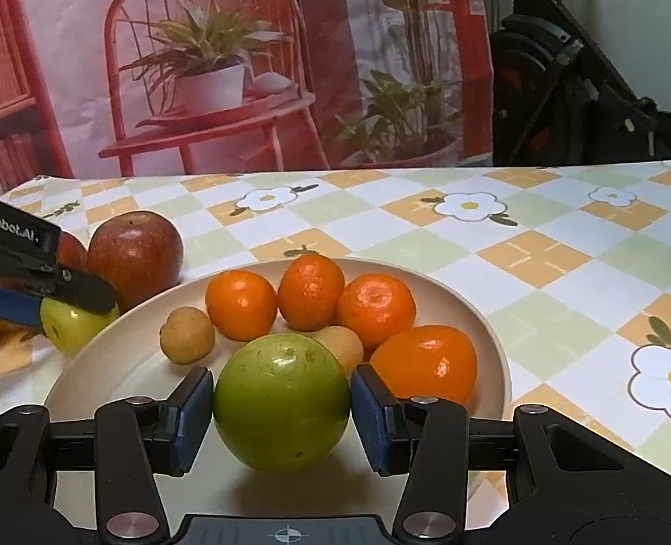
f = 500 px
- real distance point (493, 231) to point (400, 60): 88.0 centimeters.
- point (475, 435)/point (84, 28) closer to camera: Point (475, 435).
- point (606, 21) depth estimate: 115.0 centimeters.
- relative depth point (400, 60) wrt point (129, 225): 79.6 centimeters.
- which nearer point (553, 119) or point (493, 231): Point (493, 231).
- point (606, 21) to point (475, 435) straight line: 149.4 centimeters.
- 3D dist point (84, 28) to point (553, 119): 109.9 centimeters.
